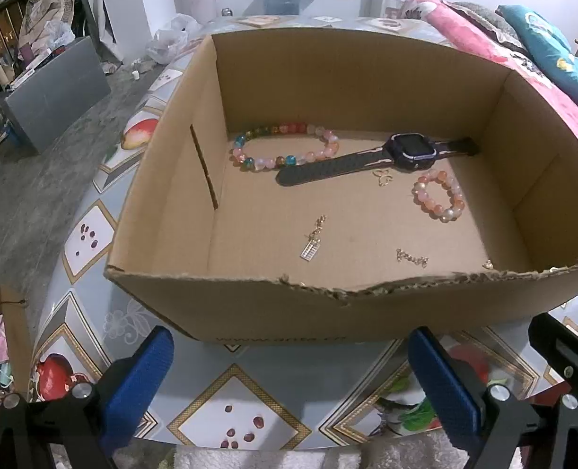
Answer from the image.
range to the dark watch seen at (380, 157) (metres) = 0.261
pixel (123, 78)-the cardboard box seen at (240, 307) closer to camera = cardboard box seen at (240, 307)
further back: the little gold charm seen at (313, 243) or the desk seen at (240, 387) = little gold charm
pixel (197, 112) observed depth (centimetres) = 17.7
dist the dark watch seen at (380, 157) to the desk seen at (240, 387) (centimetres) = 22.8
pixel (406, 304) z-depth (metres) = 0.103
